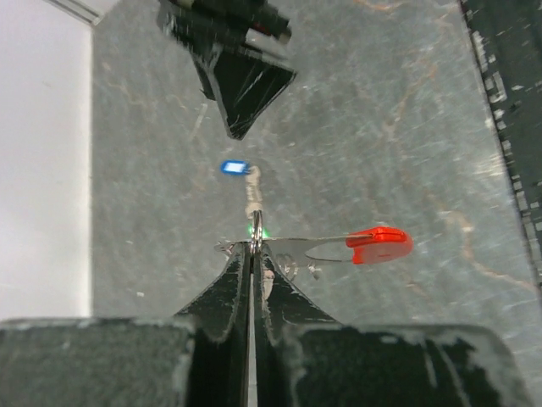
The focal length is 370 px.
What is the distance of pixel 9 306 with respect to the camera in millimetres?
604

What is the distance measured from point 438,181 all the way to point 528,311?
144mm

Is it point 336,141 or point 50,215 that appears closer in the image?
point 336,141

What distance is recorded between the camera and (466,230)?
1.219 feet

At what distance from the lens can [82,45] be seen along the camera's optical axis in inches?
32.96

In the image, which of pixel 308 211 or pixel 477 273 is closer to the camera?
pixel 477 273

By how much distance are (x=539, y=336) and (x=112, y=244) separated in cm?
64.5

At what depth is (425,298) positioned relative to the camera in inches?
15.09

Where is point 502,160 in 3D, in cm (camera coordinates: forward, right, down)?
(36.4, 22.6, -4.2)

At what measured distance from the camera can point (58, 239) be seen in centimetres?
70.0

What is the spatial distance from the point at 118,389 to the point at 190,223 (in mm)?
563

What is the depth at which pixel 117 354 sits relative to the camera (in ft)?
0.102

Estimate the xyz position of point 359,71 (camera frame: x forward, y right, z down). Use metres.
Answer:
(0.457, 0.109, -0.163)

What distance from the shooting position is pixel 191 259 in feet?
1.858

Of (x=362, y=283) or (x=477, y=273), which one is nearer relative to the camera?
(x=477, y=273)

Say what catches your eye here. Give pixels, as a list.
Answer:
- thin metal keyring (256, 228)

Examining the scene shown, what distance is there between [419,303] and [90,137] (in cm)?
71.7

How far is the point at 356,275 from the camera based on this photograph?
42.5cm
